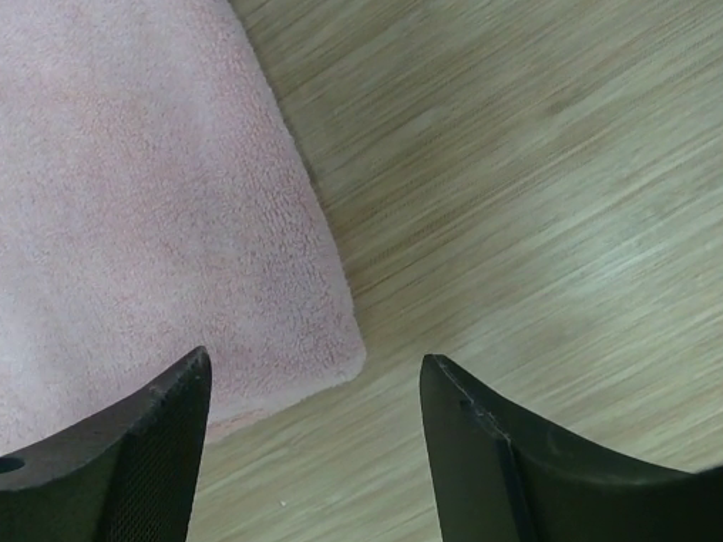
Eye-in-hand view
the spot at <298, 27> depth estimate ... 6.9 inches
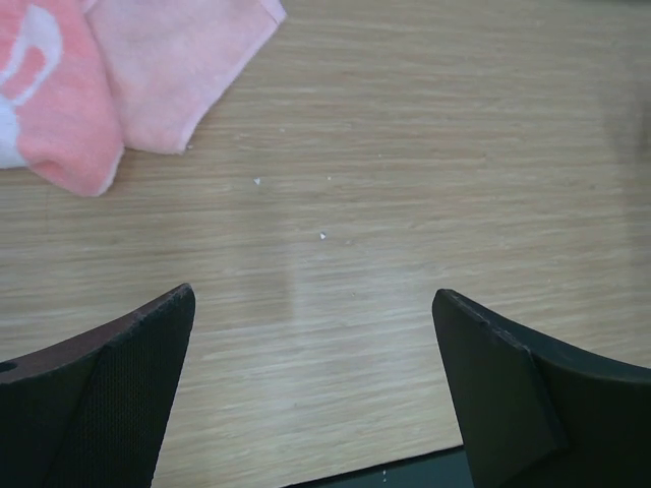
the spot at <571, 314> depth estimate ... 16.9 inches
